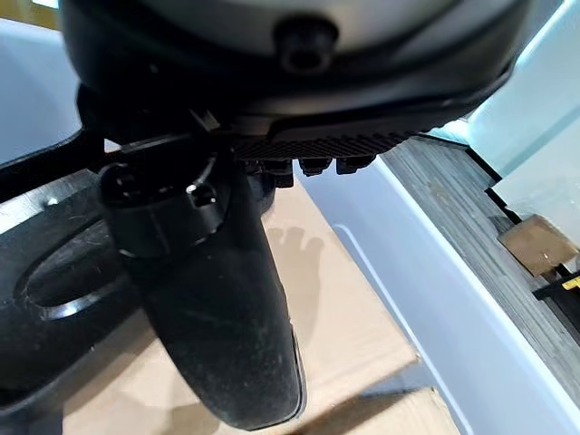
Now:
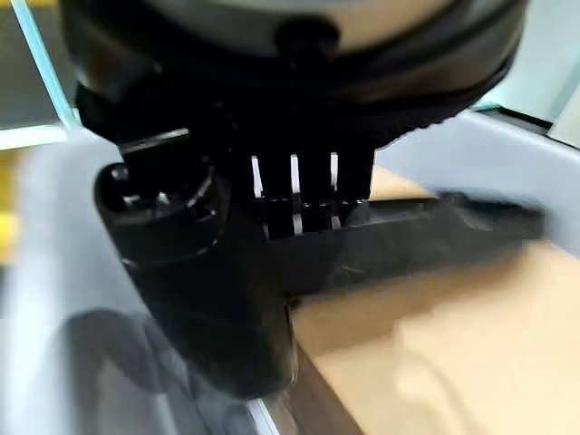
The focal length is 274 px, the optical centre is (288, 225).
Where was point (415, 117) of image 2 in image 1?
on the gripper
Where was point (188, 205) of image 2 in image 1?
on the gripper
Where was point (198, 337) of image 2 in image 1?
on the gripper
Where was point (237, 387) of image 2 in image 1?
on the gripper
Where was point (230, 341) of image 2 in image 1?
on the gripper
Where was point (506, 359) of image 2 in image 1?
hidden
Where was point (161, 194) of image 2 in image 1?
on the gripper
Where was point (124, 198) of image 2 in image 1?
on the gripper
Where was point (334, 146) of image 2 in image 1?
on the gripper
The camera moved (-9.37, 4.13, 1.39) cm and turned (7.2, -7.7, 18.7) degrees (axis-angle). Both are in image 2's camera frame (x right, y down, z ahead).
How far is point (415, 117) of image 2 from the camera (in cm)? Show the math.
Same point in image 1: it moves with the camera, so can't triangulate
Depth by eye ≈ 5.6 cm
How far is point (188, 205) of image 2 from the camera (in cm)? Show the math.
Same point in image 1: it moves with the camera, so can't triangulate
Depth by eye ≈ 5.0 cm
